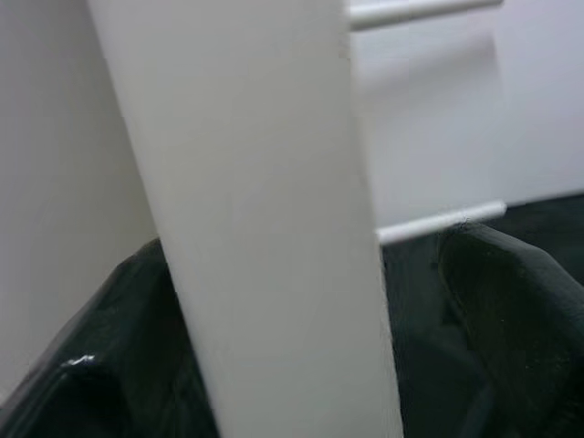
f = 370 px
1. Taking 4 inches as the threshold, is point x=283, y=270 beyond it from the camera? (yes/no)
No
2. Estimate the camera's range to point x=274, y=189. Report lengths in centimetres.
Roughly 6 centimetres
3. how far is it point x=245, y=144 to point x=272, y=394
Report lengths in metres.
Roughly 0.05 metres
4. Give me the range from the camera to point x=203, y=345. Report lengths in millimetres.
Roughly 68 millimetres
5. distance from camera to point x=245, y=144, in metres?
Roughly 0.06 metres
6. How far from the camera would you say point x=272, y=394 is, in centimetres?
Roughly 7 centimetres
